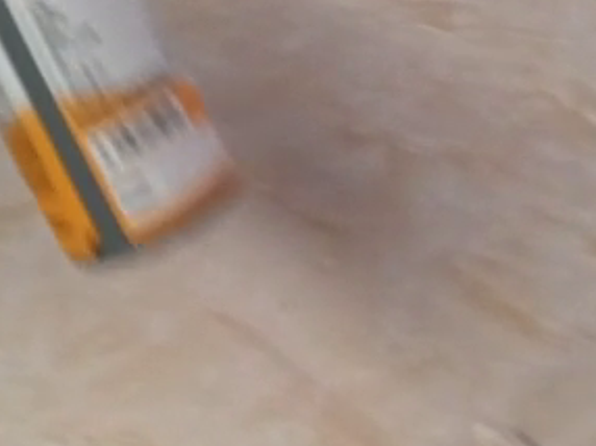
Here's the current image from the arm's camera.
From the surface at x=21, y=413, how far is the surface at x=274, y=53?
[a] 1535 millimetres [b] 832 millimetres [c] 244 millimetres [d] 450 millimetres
[c] 244 millimetres

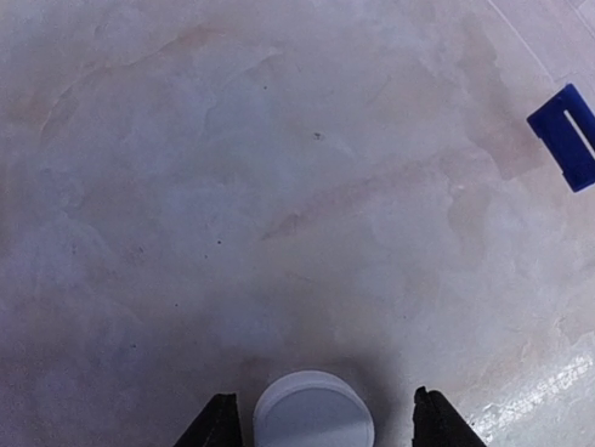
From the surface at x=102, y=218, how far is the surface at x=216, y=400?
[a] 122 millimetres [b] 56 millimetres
[b] 56 millimetres

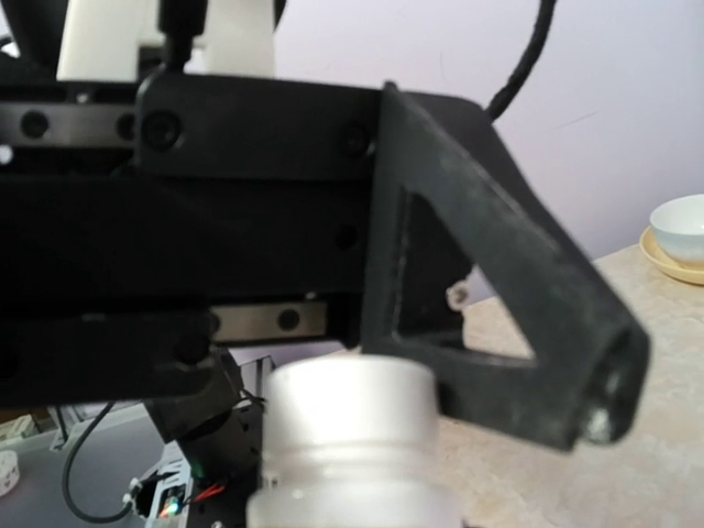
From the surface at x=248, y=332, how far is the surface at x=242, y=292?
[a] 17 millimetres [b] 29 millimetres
[a] 17 millimetres

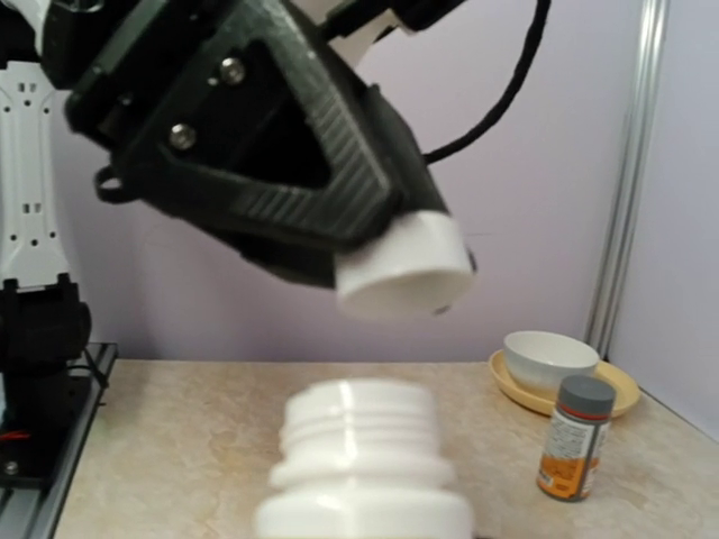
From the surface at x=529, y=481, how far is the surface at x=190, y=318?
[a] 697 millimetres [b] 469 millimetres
[b] 469 millimetres

